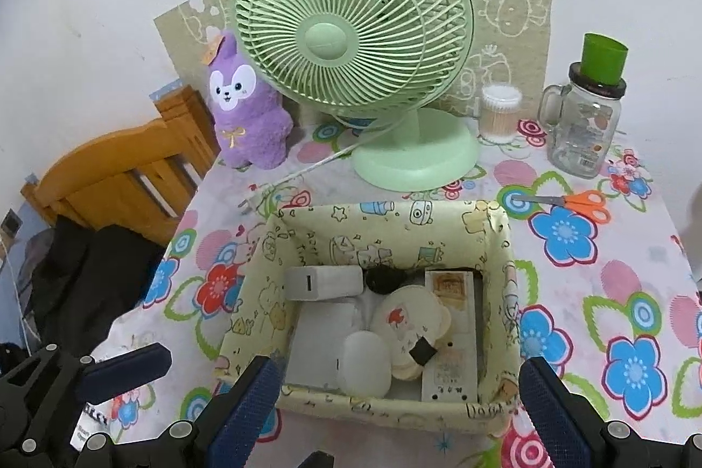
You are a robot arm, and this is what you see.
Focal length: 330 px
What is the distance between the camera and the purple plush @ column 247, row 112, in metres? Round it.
0.39 metres.

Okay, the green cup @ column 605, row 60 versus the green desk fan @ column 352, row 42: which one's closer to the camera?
The green desk fan.

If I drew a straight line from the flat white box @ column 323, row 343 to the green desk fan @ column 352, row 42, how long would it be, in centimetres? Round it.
24 centimetres.

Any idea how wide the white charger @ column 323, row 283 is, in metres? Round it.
0.03 metres.

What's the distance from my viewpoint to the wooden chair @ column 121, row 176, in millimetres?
563 millimetres.

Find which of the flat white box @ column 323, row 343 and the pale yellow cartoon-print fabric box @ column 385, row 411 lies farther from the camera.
The flat white box.

